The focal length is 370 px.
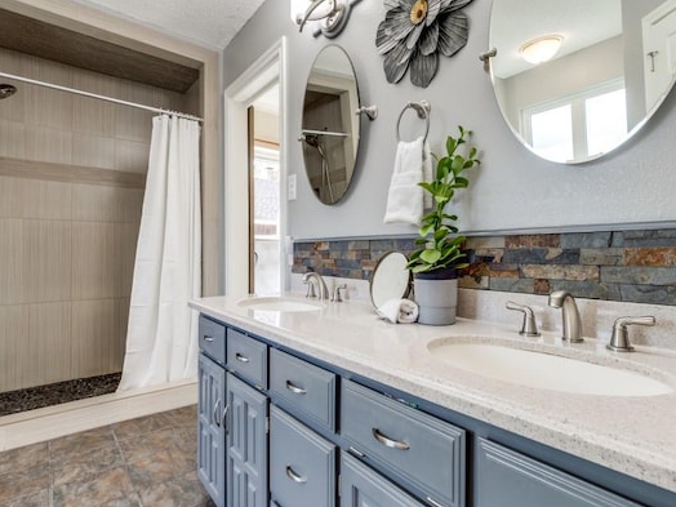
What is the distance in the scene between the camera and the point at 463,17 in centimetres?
112

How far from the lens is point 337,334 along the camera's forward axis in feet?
3.04

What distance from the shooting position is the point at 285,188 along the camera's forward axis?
2.07m

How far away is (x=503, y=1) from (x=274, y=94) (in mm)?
2430

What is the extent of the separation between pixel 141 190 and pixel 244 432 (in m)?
2.61

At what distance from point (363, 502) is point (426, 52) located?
51.3 inches

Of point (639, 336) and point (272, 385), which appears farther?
point (272, 385)

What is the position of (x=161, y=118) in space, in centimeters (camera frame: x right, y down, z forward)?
(-121, -94, 263)

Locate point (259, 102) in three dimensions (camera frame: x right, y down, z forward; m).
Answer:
(-0.68, -1.34, 3.30)

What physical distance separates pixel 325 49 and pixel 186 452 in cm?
212

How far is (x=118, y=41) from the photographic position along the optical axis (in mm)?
2488

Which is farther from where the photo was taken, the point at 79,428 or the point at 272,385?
the point at 79,428

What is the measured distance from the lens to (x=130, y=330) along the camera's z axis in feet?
8.31

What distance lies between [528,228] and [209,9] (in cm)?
241

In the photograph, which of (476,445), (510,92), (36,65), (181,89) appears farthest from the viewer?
(181,89)

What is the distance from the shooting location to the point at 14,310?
2.71 metres

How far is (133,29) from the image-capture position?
2454 mm

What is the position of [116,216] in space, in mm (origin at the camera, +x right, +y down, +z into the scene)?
(-1759, -304, 3085)

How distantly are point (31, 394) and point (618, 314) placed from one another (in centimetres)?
331

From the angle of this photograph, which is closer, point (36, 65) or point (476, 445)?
point (476, 445)

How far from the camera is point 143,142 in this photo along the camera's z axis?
3188mm

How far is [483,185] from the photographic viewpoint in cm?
108

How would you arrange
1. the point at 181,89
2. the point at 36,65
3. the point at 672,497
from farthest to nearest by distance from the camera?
1. the point at 181,89
2. the point at 36,65
3. the point at 672,497
